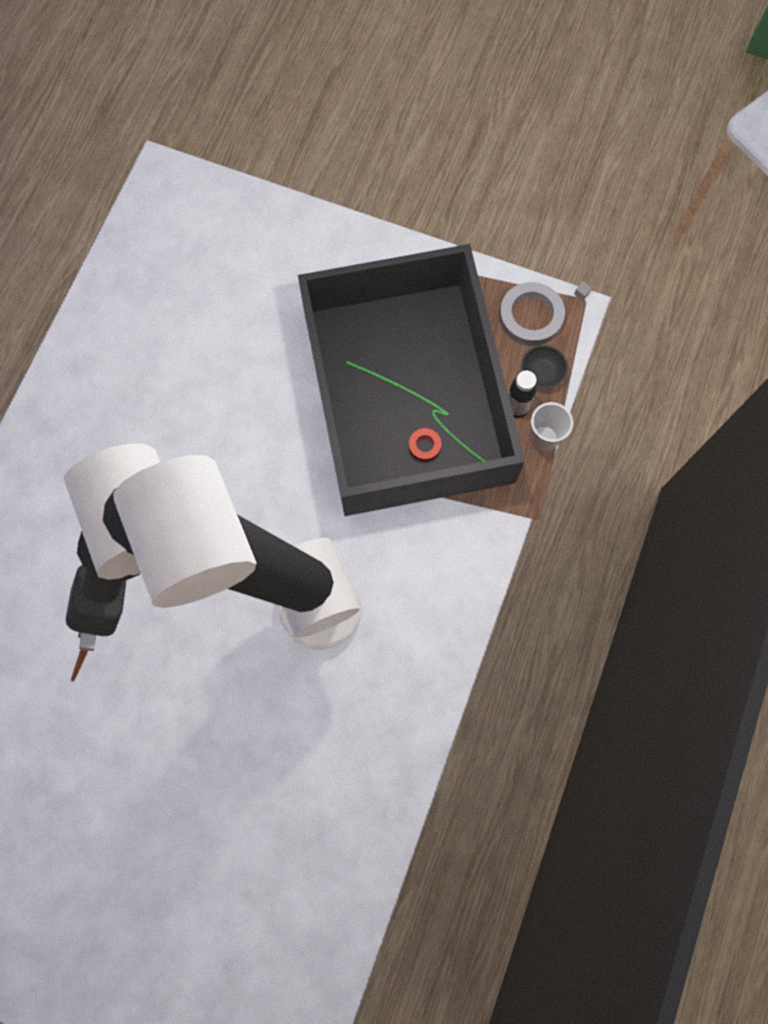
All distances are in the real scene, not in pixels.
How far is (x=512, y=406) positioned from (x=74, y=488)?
840 mm

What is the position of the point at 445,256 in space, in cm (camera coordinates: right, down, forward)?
(10.5, -43.6, 164.1)

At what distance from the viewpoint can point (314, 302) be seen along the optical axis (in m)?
1.704

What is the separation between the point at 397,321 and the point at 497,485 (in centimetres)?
35.4

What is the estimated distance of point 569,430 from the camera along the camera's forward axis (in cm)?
159.1

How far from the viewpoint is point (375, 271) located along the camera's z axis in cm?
164.2

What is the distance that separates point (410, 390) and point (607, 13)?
1917 mm

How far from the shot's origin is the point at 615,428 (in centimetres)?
258.6

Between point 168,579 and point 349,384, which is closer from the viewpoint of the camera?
point 168,579

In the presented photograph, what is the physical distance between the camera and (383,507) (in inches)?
64.30

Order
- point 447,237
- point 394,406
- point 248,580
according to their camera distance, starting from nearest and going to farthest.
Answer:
point 248,580, point 394,406, point 447,237

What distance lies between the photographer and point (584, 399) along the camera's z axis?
2609 mm

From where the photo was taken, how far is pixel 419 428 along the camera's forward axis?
66.08 inches

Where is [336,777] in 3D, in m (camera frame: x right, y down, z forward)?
(-0.076, 0.423, 1.529)

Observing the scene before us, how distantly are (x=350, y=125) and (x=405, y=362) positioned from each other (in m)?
1.433

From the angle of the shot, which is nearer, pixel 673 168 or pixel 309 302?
pixel 309 302

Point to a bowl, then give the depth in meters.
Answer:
[545, 365], 1.708 meters

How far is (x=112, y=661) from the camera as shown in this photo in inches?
62.14
